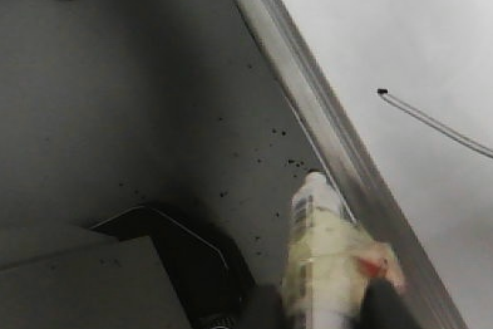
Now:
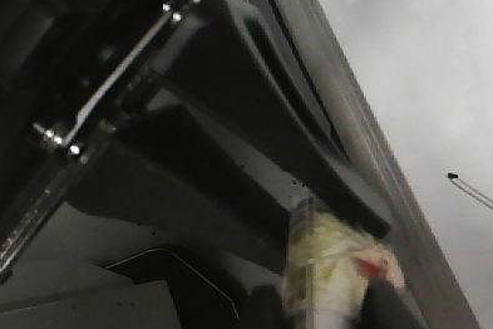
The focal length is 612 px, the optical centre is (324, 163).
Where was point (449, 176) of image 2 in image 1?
[379, 92]
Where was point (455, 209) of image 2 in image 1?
[388, 125]
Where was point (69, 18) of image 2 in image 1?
moved
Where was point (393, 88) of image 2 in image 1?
[318, 6]
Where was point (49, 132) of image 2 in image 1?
moved
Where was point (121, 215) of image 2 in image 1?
moved
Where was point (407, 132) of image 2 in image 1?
[335, 51]
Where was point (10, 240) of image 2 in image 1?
moved
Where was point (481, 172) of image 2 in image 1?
[409, 84]
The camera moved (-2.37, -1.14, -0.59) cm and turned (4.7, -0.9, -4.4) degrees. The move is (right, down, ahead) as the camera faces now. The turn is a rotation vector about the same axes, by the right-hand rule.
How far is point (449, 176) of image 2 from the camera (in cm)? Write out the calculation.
Match in image 1: (379, 92)
Lens distortion: small
Without the rotation = (379, 92) rotated by (-4.7, 0.9, 4.4) degrees = (392, 147)
Shift in x = 392 - 449 = -57 px
Pixels from centre = 392 - 324 = 68 px
Depth = (focal length × move right - pixels from centre × move ahead) / shift = (612 × (-2.37) - 68 × (-0.59)) / (-57) = (-1450.44 - (-40.12)) / (-57) = -1410.32 / (-57) = 24.7 cm
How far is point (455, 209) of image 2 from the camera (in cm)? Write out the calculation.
Match in image 1: (388, 125)
Lens distortion: small
Without the rotation = (388, 125) rotated by (-4.7, 0.9, 4.4) degrees = (398, 181)
Shift in x = 398 - 455 = -57 px
Pixels from centre = 398 - 324 = 74 px
Depth = (focal length × move right - pixels from centre × move ahead) / shift = (612 × (-2.37) - 74 × (-0.59)) / (-57) = (-1450.44 - (-43.66)) / (-57) = -1406.78 / (-57) = 24.7 cm
